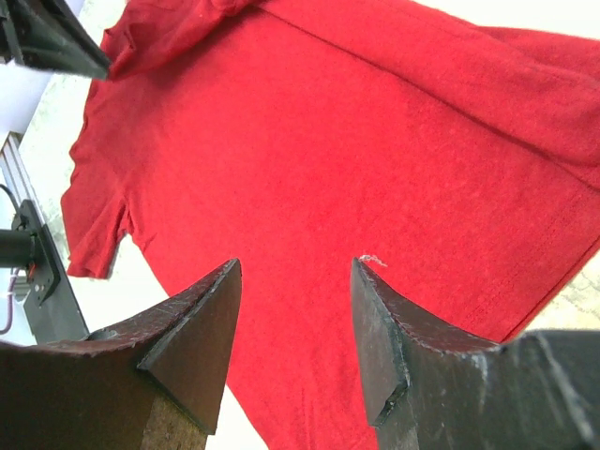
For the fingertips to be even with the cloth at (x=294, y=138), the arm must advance 8.0in.
